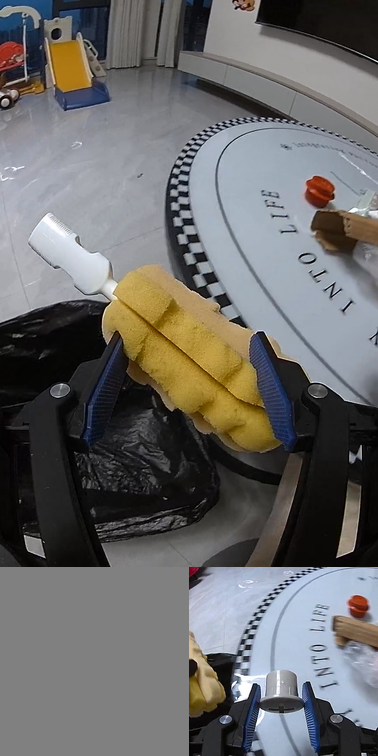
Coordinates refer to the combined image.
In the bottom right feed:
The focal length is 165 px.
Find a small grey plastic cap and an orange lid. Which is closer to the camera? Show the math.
Small grey plastic cap: pixel (281, 691), depth: about 10.5 cm
Orange lid: pixel (357, 605), depth: about 26.7 cm
Depths: 10.5 < 26.7
Closer to the camera: small grey plastic cap
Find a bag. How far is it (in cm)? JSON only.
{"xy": [225, 665], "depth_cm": 49.8}
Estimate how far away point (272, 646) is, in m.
0.261
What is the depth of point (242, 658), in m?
0.250
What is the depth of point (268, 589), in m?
1.183
